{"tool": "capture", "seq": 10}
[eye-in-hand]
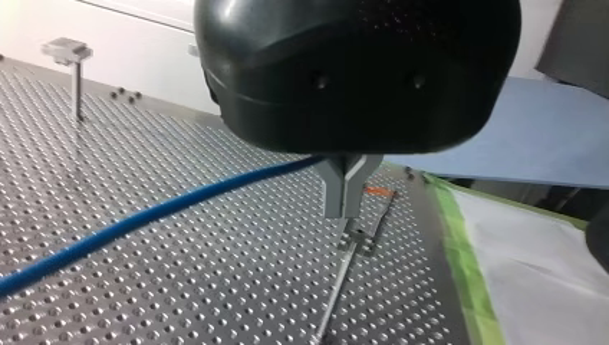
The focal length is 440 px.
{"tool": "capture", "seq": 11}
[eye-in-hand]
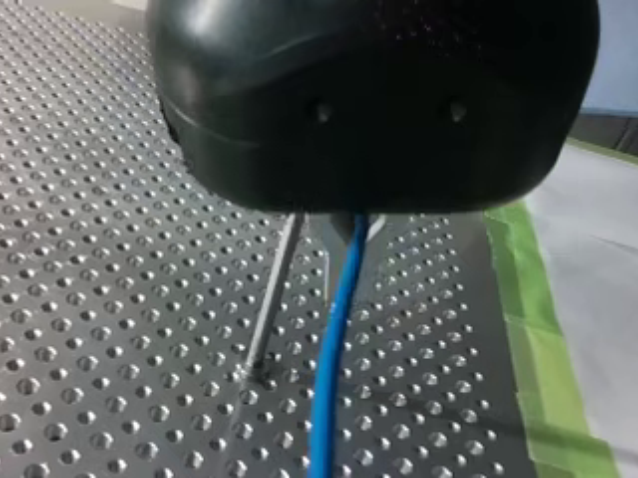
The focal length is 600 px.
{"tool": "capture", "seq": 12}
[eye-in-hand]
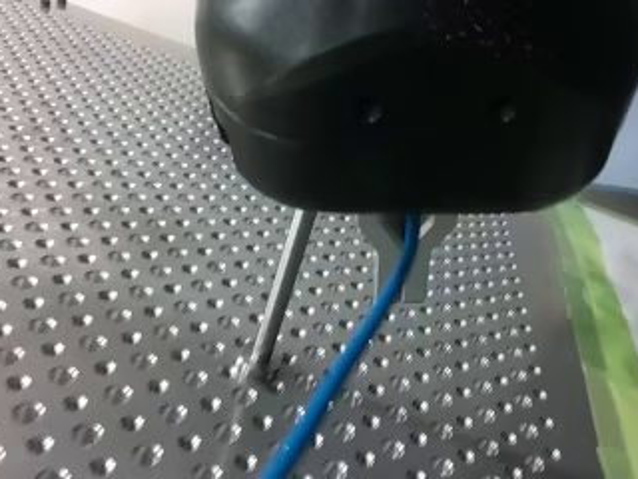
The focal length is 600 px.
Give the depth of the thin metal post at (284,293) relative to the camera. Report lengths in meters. 0.230
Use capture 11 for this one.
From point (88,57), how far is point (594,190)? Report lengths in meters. 0.502
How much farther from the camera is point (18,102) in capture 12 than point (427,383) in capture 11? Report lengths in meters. 0.066
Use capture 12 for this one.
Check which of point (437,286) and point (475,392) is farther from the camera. point (437,286)
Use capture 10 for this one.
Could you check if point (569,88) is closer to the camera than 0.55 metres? No
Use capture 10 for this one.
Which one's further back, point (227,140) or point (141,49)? point (141,49)
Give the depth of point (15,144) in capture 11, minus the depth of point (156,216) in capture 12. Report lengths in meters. 0.089
